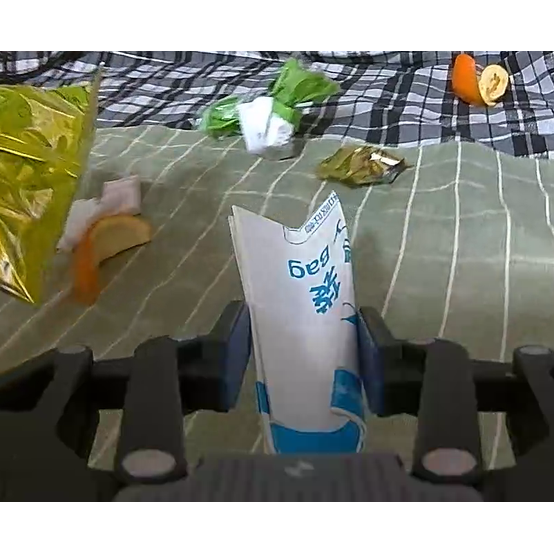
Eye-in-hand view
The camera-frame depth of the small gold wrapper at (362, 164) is 0.33 m.
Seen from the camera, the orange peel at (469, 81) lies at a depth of 0.42 m.
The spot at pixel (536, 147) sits 0.34 m from the camera.
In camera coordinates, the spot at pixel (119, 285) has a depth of 0.28 m.
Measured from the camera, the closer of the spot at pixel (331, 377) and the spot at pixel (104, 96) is the spot at pixel (331, 377).
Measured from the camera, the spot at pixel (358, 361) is 0.12 m away.
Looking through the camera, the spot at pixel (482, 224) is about 0.29 m away.
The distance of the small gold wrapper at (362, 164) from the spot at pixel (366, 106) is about 0.13 m.
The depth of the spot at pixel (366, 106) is 0.43 m.
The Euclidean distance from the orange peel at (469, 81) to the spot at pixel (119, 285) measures 0.35 m.
